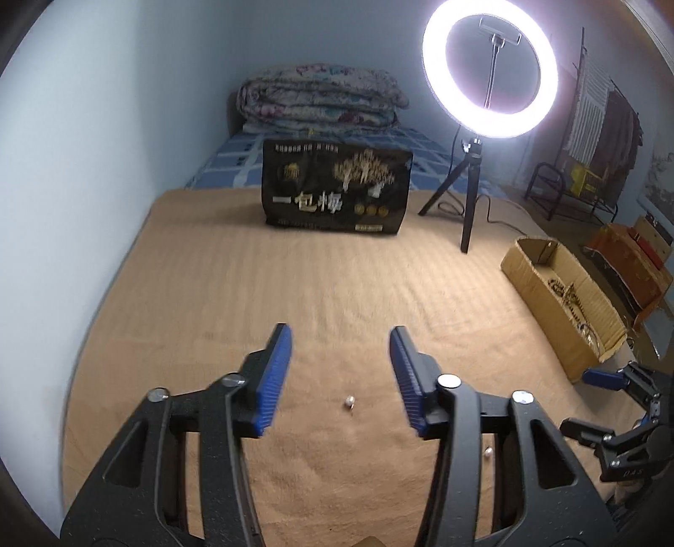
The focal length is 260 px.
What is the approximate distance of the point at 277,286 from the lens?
1.070ft

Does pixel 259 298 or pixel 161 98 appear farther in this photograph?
pixel 161 98

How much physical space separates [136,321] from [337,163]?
36.1 cm

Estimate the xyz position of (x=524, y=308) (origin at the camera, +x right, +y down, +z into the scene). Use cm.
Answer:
(29.8, 6.8, 33.4)

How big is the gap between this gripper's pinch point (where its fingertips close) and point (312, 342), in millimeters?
151

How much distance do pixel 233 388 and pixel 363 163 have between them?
14.67 inches

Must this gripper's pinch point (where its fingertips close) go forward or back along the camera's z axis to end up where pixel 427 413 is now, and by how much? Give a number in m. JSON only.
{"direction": "back", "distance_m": 0.065}

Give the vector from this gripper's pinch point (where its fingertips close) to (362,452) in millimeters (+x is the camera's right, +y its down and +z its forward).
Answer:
(22, 131, 56)

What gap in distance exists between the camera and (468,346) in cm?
27.9

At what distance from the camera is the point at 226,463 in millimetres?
42

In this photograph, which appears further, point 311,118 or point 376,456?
point 311,118

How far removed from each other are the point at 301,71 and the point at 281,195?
79.5 centimetres

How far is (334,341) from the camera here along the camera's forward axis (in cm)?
27.6

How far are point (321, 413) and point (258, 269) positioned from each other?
210mm

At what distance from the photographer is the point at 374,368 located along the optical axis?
0.253 metres

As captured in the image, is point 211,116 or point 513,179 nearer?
point 211,116

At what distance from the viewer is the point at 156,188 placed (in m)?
0.435

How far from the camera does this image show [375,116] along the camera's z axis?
3.316ft

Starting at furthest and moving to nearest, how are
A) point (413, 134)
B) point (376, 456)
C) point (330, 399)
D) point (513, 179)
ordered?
point (513, 179)
point (413, 134)
point (330, 399)
point (376, 456)

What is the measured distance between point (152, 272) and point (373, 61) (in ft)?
4.875

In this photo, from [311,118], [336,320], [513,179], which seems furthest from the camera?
[513,179]

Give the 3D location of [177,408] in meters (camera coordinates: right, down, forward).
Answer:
(-0.047, 0.042, 0.057)

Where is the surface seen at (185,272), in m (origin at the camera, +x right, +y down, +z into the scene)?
(-0.215, 0.010, 0.322)

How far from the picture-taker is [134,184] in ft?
1.139

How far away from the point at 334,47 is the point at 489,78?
1174mm

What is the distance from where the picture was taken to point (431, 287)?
353mm

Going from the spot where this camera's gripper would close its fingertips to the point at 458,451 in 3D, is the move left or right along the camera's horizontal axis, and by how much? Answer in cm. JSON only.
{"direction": "right", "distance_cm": 2.8}
